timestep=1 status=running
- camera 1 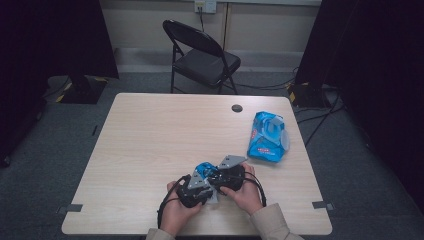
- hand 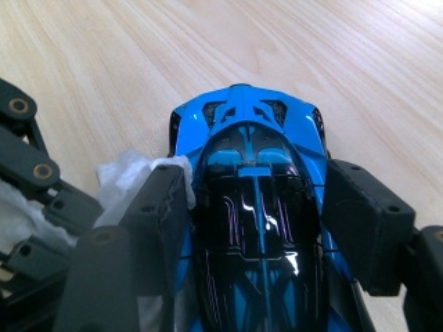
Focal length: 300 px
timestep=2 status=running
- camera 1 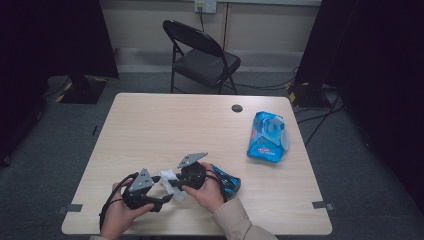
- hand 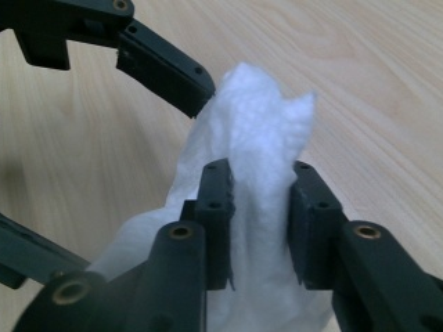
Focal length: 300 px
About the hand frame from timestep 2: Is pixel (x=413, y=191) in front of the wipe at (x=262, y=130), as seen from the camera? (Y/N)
N.
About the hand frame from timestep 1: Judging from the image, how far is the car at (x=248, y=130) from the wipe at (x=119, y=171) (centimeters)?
5.3 centimetres.
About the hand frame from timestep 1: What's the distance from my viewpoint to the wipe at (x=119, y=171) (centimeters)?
11.1 centimetres.
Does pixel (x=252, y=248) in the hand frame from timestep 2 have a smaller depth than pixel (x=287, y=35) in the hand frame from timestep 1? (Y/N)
Y.
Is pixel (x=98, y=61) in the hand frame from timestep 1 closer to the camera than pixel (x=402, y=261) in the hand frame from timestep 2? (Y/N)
N.
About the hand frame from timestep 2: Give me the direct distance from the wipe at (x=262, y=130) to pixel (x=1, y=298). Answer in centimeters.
15.5 centimetres.
